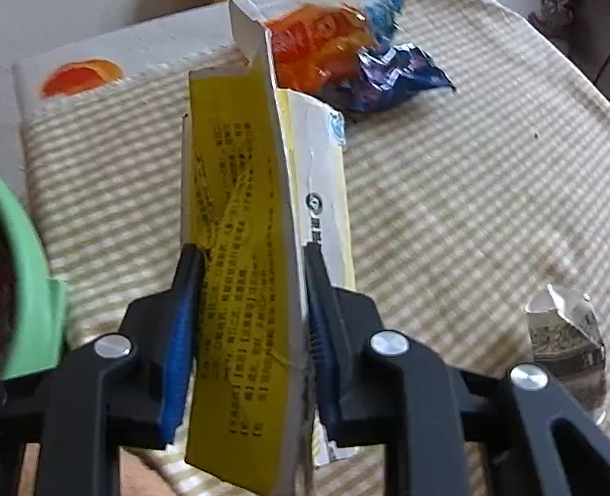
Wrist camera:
The green-rimmed bin at pixel (30, 241) — depth? Reply in plain English. 23.0cm from the camera.
How far is the tabletop at pixel (484, 158) from me, looking through this camera? Reply in plain English. 35.6cm or so.
Tell me whether the paper cup at pixel (563, 347) is closer to the camera than pixel (208, 79). No
Which of these is closer to the viewer: the yellow carton at pixel (242, 271) or pixel (368, 209)? Reply in plain English. That's the yellow carton at pixel (242, 271).
In terms of distance to the camera, which is greater: pixel (86, 166) or pixel (565, 484)? Reply in plain English. That's pixel (86, 166).
